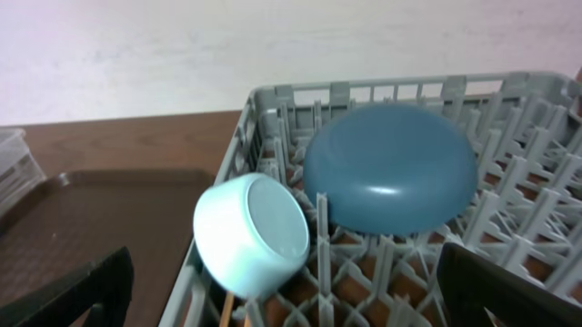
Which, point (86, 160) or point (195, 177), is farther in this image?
point (86, 160)

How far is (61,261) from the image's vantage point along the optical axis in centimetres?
36.4

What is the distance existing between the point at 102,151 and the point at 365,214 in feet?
1.743

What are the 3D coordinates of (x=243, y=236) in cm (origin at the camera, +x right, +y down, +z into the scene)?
(-3.5, 5.8, 22.7)

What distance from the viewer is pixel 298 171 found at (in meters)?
0.442

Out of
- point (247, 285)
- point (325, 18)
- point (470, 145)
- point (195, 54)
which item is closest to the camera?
point (247, 285)

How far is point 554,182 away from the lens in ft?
1.054

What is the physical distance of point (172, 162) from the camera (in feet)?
1.713

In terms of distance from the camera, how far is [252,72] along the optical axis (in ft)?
1.993

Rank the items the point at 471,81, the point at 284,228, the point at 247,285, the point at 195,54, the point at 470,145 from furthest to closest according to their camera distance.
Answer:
the point at 195,54 → the point at 471,81 → the point at 470,145 → the point at 284,228 → the point at 247,285

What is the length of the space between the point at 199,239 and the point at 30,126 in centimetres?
71.5

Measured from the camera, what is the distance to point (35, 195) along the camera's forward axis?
46.4cm

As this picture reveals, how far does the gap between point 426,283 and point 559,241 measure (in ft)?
0.485

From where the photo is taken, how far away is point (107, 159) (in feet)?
1.803

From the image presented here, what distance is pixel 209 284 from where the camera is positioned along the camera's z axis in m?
0.262

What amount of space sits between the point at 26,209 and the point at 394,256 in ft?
1.739

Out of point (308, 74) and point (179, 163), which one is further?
point (308, 74)

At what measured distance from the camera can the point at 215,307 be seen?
0.276m

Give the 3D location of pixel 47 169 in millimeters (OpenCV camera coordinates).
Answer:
(-444, 14, 539)

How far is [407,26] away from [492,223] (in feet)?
1.274

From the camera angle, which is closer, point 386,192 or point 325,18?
point 386,192

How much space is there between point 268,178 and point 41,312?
23.9 centimetres

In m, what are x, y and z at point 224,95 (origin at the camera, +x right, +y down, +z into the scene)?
(-0.139, -0.144, 0.641)
